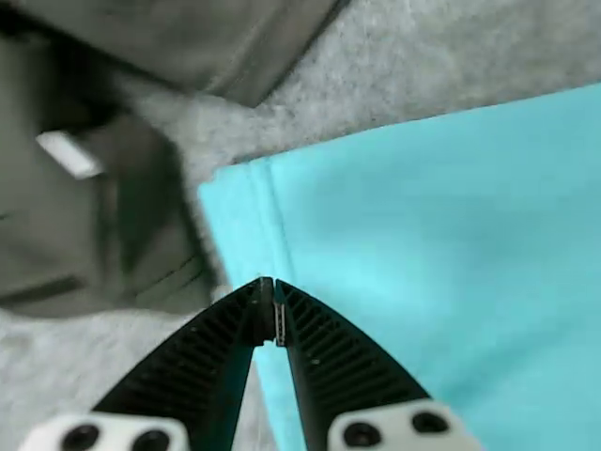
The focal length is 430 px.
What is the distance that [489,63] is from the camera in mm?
129

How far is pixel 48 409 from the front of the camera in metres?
0.17

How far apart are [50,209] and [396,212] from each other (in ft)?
0.33

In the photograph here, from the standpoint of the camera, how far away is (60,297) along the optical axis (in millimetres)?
149

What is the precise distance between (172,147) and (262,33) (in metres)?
0.04

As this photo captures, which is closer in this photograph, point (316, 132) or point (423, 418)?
point (423, 418)

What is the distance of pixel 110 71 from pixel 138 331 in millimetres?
91

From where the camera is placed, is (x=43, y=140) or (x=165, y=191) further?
(x=165, y=191)

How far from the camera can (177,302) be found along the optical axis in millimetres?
146

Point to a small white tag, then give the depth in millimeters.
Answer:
[67, 155], 109 millimeters

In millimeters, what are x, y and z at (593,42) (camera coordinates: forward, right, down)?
(126, 90, -53)

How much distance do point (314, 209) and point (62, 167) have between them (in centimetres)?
7.2

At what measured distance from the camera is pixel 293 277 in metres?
0.14

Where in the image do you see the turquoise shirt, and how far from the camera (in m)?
(431, 235), 0.139 m

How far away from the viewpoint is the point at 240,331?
0.10 meters

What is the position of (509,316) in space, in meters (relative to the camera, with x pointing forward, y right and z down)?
(0.150, 0.077, 0.033)

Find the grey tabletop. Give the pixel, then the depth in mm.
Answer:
(423, 67), 130 mm

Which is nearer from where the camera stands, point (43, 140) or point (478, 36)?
point (43, 140)

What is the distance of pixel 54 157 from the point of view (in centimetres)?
10.8

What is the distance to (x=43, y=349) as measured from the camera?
0.16 m

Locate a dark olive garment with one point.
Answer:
(93,235)
